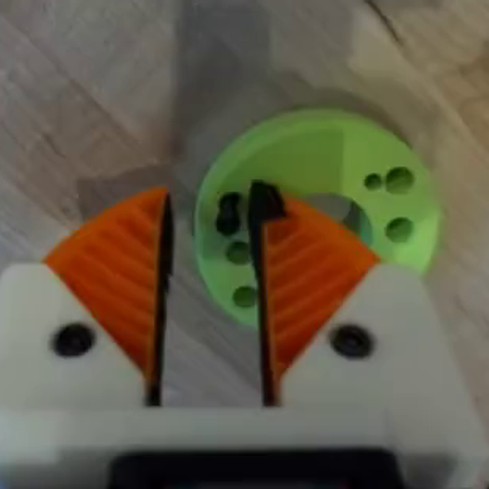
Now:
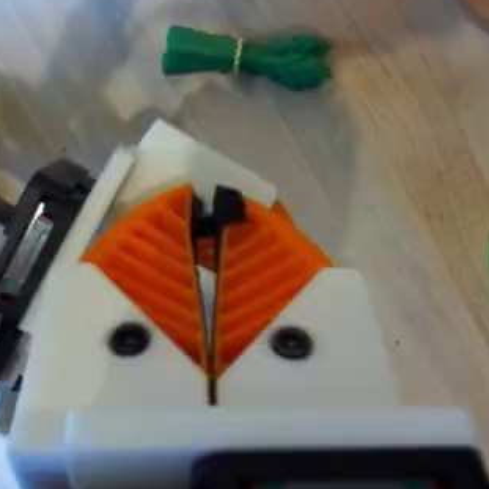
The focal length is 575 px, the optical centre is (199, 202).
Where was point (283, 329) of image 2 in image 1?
on the gripper
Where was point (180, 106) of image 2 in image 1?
out of view
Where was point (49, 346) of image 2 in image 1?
on the gripper
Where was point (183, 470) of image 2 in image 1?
on the gripper
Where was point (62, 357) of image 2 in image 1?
on the gripper
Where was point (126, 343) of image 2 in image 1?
on the gripper
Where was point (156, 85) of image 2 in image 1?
out of view
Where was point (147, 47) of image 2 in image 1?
out of view
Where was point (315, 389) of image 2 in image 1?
on the gripper
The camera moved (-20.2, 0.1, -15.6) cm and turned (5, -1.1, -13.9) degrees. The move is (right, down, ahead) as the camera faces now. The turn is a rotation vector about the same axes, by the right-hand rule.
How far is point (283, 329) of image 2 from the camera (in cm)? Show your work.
Match in image 1: it moves with the camera, so can't triangulate
Depth by eye ≈ 13.5 cm
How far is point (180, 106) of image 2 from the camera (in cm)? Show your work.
Match in image 1: out of view, so can't triangulate
Depth by eye ≈ 37.2 cm
